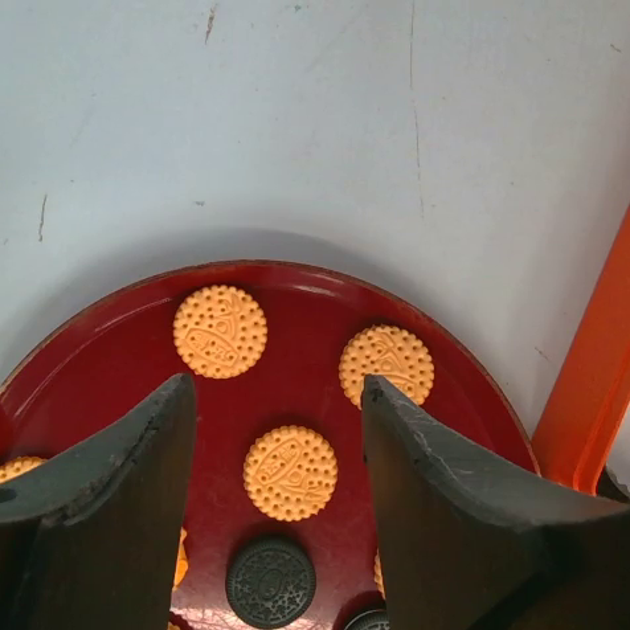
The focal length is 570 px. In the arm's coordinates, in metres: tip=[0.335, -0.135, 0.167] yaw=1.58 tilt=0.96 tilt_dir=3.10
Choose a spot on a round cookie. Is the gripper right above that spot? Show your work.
Round cookie: at (289, 473)
Where the gripper would land: (260, 375)
Error right in the picture ≈ 0.015 m
Error up in the picture ≈ -0.049 m
Picture right, in the arm's axes = (cos(yaw), sin(yaw)) = (cos(1.58), sin(1.58)) = (-0.009, 1.000)
Picture up, in the arm's axes = (-sin(yaw), cos(yaw)) = (-1.000, -0.009)
Move = error right × picture right + error up × picture up = 0.015 × (-0.009, 1.000) + (-0.049) × (-1.000, -0.009) = (0.049, 0.015) m
New position = tip + move = (0.335, -0.135) + (0.049, 0.015) = (0.384, -0.120) m
Distance to move = √(0.049² + 0.015²) = 0.051 m
Lined up (within 0.02 m)? 0.051 ≥ 0.02, so no
